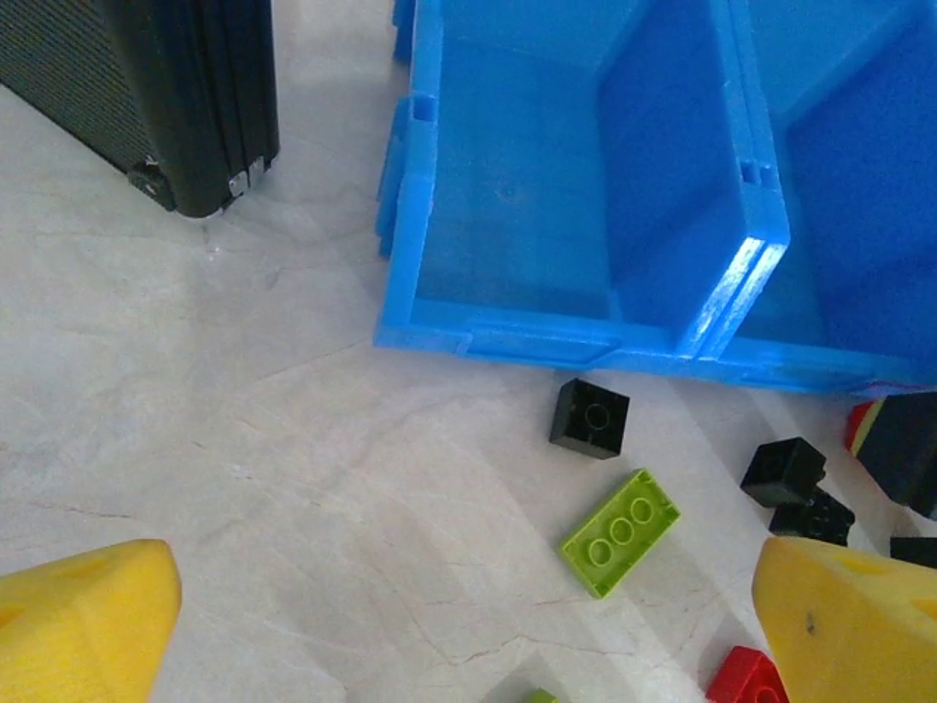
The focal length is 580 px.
**Question:** Relative to the glossy black cube near (x=590, y=416), is a rightward gripper move in the camera view a move away from or toward it? Return JSON.
**Answer:** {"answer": "toward"}

**Question:** If you push the glossy black cube near (x=590, y=416) sideways from its left side, as seen from the camera, does it move toward the gripper or away from the gripper? Return JSON.
**Answer:** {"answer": "away from the gripper"}

**Question:** If the next step is backing off from the lime-green lego near (x=603, y=549), which way, left or right in the camera image, should the gripper head? Return JSON.
**Answer:** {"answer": "left"}

